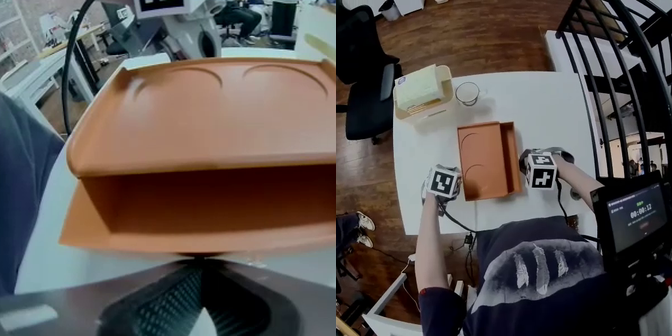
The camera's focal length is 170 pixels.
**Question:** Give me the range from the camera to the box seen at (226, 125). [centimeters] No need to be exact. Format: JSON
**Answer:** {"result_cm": 11}

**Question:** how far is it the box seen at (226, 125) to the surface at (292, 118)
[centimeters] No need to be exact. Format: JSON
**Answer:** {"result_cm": 5}

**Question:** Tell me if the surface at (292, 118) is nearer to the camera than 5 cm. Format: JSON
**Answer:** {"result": false}

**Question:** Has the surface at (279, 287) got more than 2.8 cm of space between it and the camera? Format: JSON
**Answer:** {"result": true}

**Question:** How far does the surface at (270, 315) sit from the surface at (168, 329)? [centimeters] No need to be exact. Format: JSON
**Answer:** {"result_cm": 5}

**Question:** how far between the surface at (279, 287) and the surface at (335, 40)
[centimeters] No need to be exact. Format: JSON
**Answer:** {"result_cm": 33}

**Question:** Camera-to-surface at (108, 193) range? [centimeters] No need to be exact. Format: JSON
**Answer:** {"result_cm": 16}

